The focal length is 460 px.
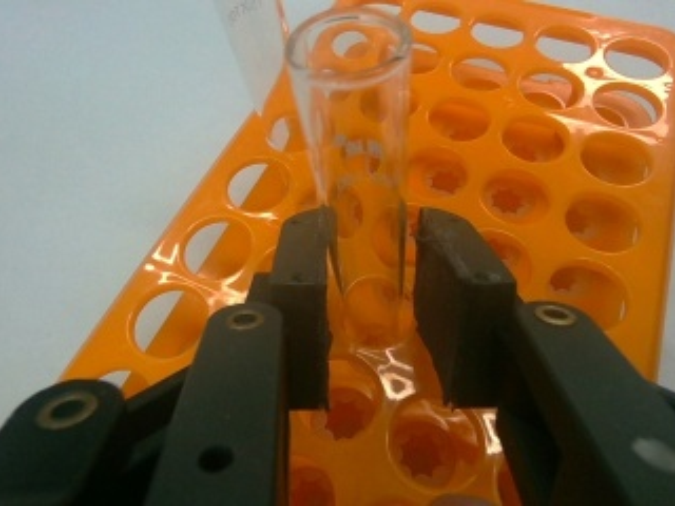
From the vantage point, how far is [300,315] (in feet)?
0.25

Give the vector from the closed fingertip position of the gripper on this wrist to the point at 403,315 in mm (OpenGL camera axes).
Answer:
(5, -7, 16)

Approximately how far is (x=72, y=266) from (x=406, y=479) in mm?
152

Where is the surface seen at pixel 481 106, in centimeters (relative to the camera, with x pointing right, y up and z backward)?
(4.4, 4.5, -14.0)

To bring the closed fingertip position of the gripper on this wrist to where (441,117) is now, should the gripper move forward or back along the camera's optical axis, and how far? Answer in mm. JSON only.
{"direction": "forward", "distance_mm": 30}

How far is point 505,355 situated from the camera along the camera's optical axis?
74 millimetres

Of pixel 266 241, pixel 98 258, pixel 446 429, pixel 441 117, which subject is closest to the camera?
pixel 446 429

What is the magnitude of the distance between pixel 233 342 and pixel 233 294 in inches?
1.86

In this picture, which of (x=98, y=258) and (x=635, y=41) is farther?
(x=98, y=258)

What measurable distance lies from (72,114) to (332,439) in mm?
208

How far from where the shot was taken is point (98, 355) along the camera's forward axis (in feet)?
0.36

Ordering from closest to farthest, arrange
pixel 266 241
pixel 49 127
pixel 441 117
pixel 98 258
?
pixel 266 241, pixel 441 117, pixel 98 258, pixel 49 127

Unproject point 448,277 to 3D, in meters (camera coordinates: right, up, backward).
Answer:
(0.019, -0.004, -0.078)

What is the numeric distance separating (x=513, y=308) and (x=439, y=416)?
0.088 ft

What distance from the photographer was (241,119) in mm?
213

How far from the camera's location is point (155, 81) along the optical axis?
9.09 inches

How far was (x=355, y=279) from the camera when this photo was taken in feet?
0.29

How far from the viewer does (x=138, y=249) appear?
18.1 cm

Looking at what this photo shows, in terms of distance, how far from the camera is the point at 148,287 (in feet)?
0.38

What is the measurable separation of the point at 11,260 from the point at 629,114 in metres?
0.23

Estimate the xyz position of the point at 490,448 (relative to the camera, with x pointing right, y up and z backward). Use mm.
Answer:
(29, -36, -85)

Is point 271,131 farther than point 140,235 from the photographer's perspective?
No

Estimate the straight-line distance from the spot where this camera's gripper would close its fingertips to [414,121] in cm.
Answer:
5.5

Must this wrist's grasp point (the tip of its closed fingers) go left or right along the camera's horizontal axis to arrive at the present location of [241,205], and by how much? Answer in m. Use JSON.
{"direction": "left", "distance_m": 0.037}

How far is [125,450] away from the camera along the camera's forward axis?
0.06 m

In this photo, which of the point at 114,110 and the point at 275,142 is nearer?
the point at 275,142

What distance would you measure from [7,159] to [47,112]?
0.101 feet
